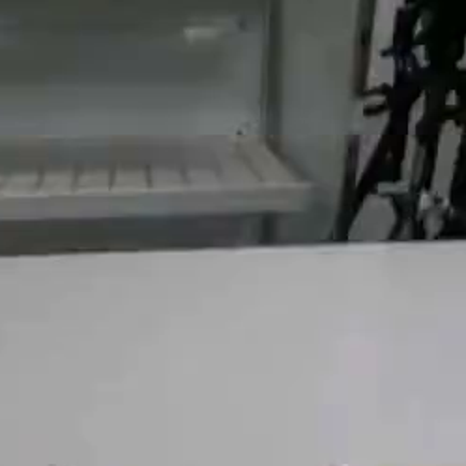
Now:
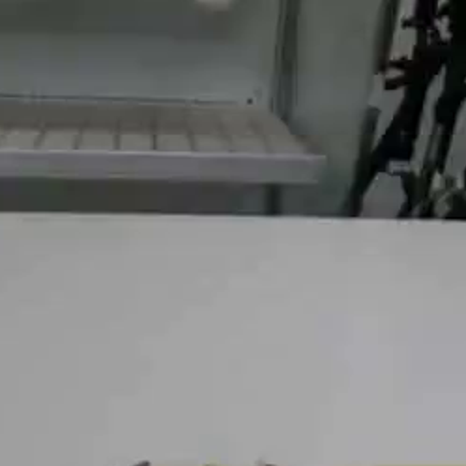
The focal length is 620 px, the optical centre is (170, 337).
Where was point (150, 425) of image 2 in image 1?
[146, 446]
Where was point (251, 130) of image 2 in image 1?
[242, 161]
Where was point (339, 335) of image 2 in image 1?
[322, 355]
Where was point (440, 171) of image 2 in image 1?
[427, 190]
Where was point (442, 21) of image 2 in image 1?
[419, 49]
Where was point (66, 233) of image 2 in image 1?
[64, 271]
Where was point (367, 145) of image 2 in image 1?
[352, 169]
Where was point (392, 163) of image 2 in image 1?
[380, 185]
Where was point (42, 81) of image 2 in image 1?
[38, 125]
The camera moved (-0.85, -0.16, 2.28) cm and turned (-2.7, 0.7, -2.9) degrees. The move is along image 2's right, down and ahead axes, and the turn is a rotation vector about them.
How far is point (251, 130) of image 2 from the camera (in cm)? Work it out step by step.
Same point in image 1: (242, 161)
Lens distortion: small
With the camera's turn undone = (242, 161) rotated by (2.7, -0.7, 2.9) degrees = (245, 133)
Parallax in x = 245 - 251 = -6 px, too small to triangulate
Depth: about 104.6 cm
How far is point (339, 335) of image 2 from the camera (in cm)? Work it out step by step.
Same point in image 1: (322, 355)
Lens distortion: small
With the camera's turn undone = (322, 355) rotated by (2.7, -0.7, 2.9) degrees = (314, 333)
Parallax in x = 314 - 339 = -25 px
Pixels from centre = 314 - 170 = 144 px
Depth = (focal length * move right - pixels from centre * move ahead) / parallax = (620 * (-0.85) - 144 * 2.28) / (-25) = (-527 - 328.32) / (-25) = -855.32 / (-25) = 34.2 cm
